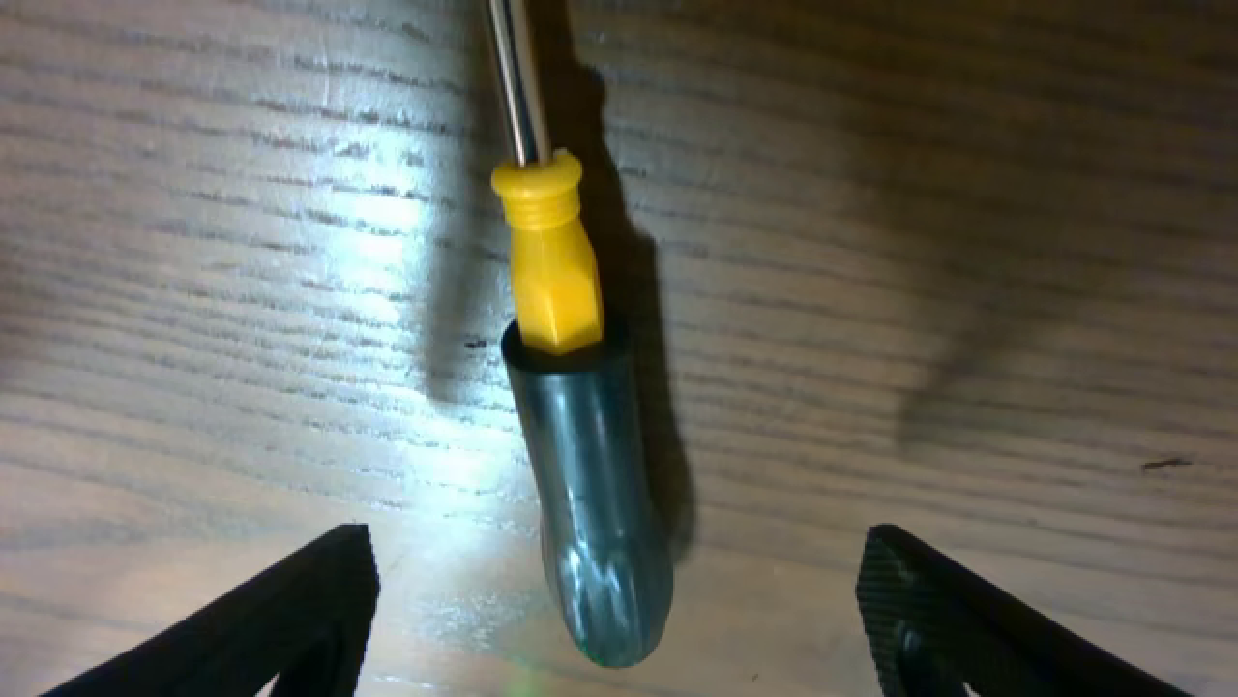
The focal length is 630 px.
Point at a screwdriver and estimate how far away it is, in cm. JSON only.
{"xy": [565, 341], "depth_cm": 8.1}
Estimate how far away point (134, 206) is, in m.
0.09
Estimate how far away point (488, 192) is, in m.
0.09
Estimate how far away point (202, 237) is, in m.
0.09
